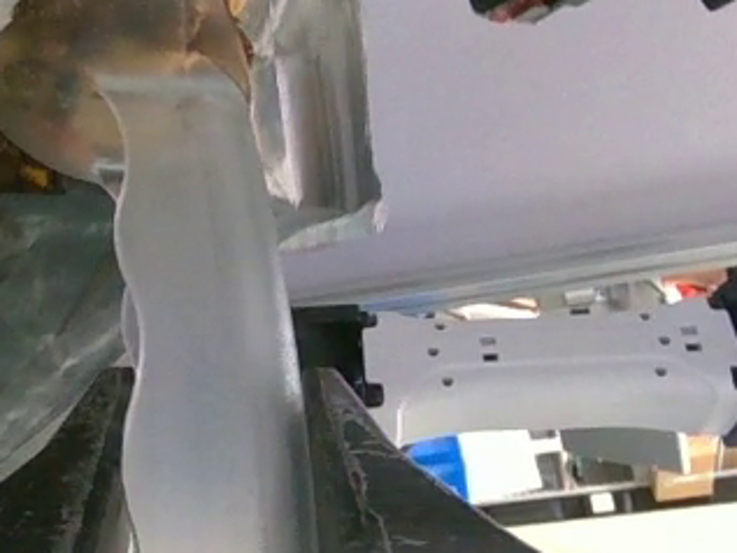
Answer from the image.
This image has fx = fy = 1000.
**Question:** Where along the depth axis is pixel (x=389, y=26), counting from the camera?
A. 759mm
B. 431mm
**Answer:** A

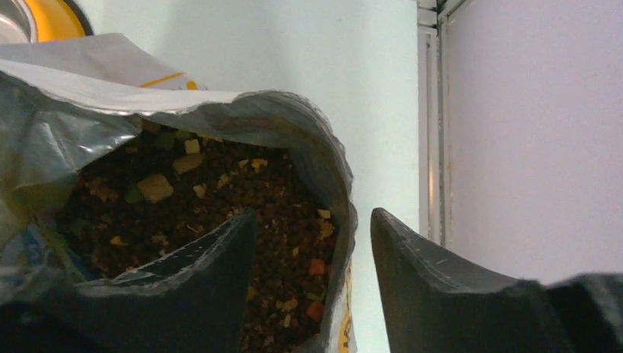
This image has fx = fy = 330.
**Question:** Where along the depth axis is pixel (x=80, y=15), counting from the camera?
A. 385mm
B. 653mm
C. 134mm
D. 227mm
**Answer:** A

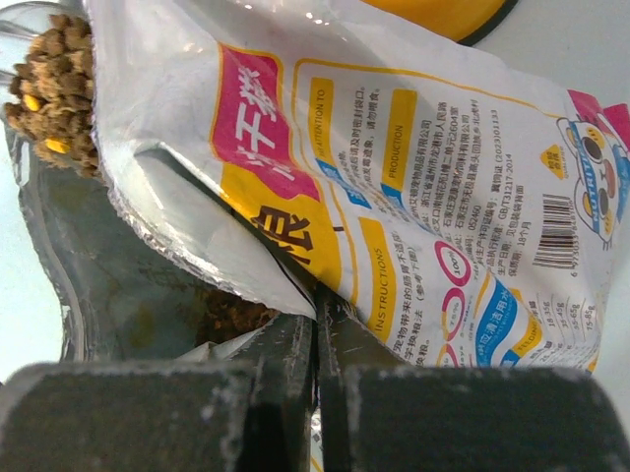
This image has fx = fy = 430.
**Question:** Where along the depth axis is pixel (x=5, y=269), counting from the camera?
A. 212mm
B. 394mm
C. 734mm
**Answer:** B

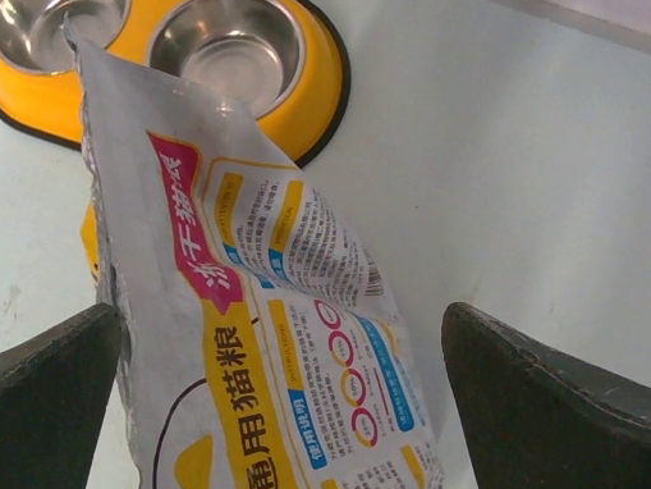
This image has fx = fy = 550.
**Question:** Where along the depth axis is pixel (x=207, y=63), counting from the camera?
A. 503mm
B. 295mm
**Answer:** A

